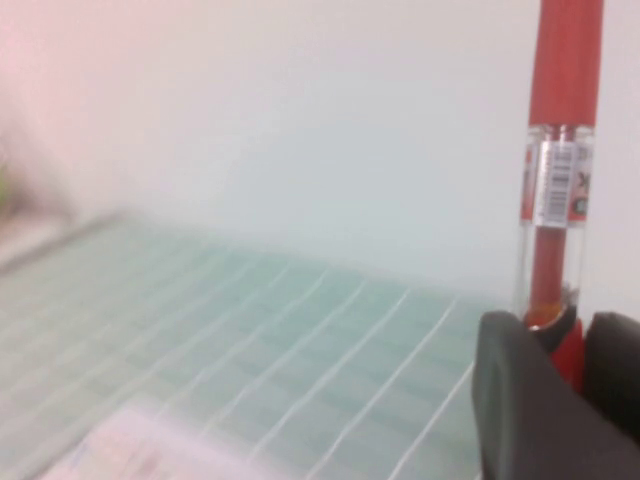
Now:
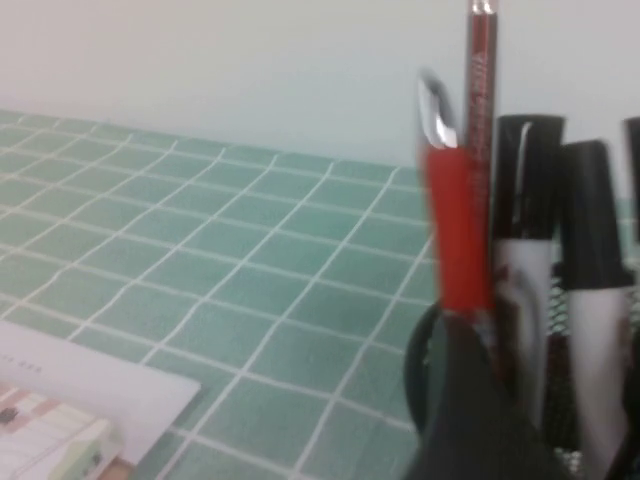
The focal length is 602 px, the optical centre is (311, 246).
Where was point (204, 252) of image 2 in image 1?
[341, 387]
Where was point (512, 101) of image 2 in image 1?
[598, 273]
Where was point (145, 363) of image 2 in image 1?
out of view
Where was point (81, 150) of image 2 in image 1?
[237, 287]
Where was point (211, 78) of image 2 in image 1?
[344, 237]
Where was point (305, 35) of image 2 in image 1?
[423, 212]
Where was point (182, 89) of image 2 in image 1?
[320, 244]
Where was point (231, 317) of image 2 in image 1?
[366, 447]
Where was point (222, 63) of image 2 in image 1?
[354, 227]
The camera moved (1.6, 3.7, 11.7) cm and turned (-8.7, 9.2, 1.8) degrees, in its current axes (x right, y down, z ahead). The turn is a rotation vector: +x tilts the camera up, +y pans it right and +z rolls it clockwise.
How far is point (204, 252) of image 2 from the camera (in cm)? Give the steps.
In image 1: (341, 387)
Lens distortion: small
Corrected for the turn = (341, 387) rotated by (8.7, -9.2, -1.8) degrees = (247, 294)
Disparity in x = 247 − 204 = 43 px
Pixels from centre = 247 − 311 = -64 px
Depth = (focal length × move right − pixels from centre × move ahead) ÷ disparity = (602 × 1.6 − (-64) × 11.7) ÷ 43 = (963.2 − (-748.8)) ÷ 43 = 1712 ÷ 43 = 39.8 cm
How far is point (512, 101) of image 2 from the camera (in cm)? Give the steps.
In image 1: (598, 273)
Lens distortion: small
Corrected for the turn = (598, 273) rotated by (8.7, -9.2, -1.8) degrees = (487, 175)
Disparity in y = 175 − 101 = 74 px
Pixels from centre = 175 − 246 = -71 px
Depth = (focal length × move down − pixels from centre × move ahead) ÷ disparity = (602 × 3.7 − (-71) × 11.7) ÷ 74 = (2227.4 − (-830.7)) ÷ 74 = 3058.1 ÷ 74 = 41.3 cm
